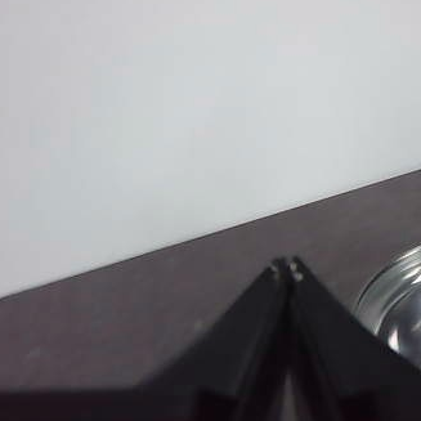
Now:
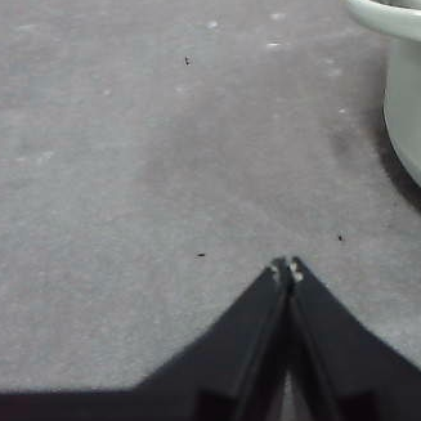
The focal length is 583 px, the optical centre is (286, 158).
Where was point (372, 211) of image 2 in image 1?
out of view
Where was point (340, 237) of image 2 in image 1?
out of view
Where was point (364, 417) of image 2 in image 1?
on the gripper
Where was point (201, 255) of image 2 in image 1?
out of view
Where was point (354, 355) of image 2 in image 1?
on the gripper
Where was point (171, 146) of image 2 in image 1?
out of view
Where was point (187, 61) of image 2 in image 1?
hidden
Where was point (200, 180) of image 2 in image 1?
out of view
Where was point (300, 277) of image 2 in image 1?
on the gripper
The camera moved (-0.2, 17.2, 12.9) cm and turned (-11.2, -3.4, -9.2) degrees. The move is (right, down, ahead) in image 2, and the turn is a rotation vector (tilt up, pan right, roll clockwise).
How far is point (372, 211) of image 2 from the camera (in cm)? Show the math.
Match in image 1: out of view, so can't triangulate
Depth by eye: about 32.6 cm
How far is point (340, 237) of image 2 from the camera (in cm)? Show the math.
Match in image 1: out of view, so can't triangulate
Depth by eye: about 31.1 cm
